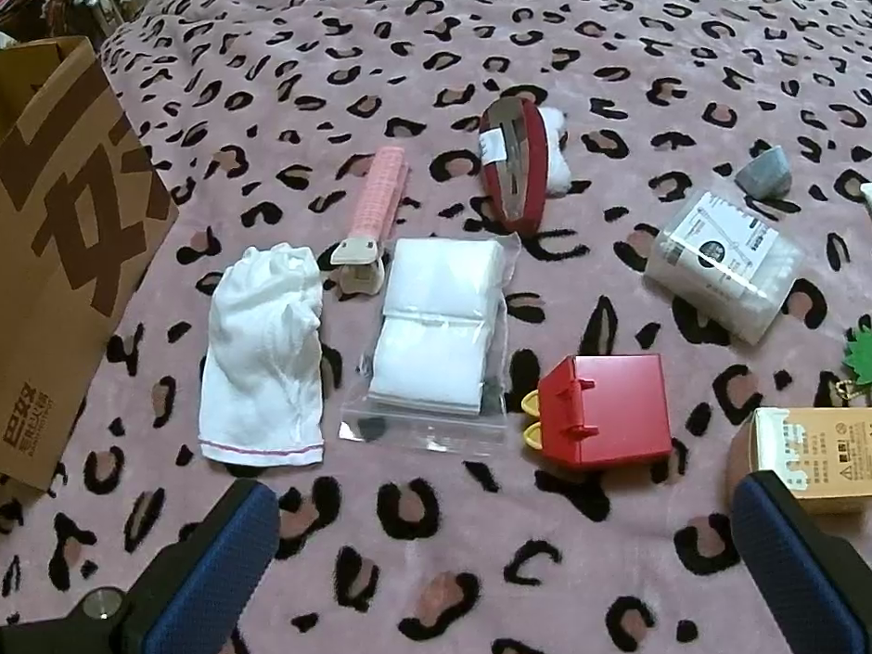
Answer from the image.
What's the minimum gripper opening that fits around the red box seen at x=606, y=411? Answer: 61 millimetres
